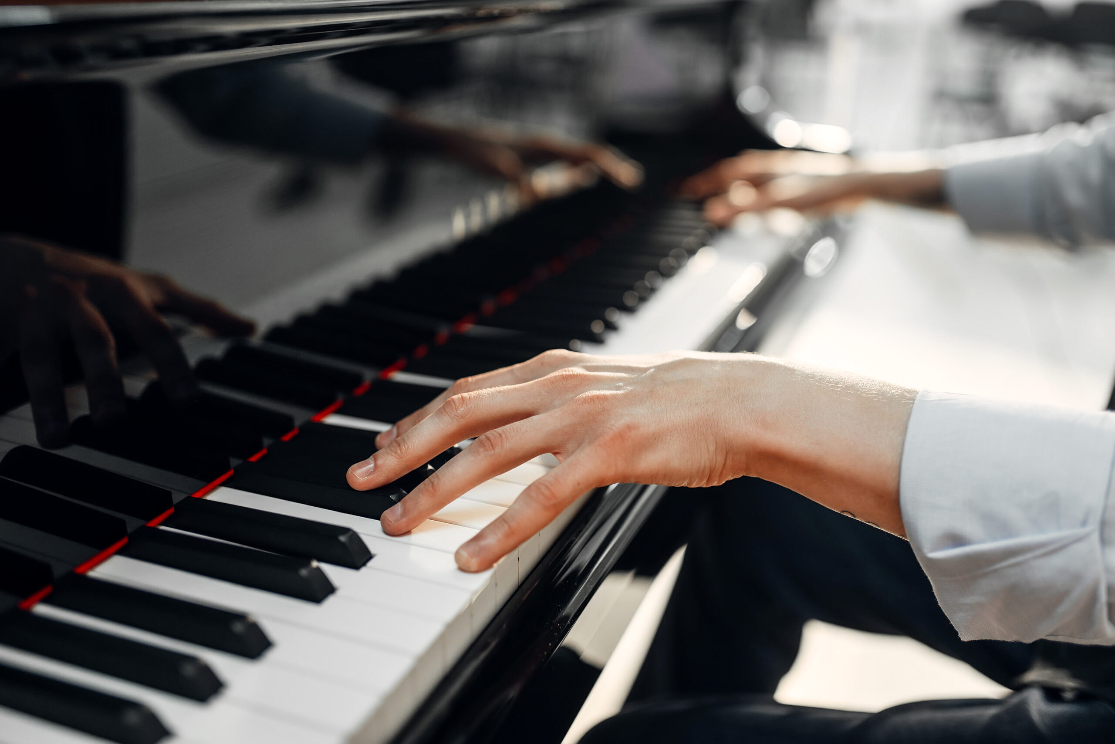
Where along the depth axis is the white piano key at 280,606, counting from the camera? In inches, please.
16.7 inches
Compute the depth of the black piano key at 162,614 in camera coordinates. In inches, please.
16.2 inches
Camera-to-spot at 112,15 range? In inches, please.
17.0 inches
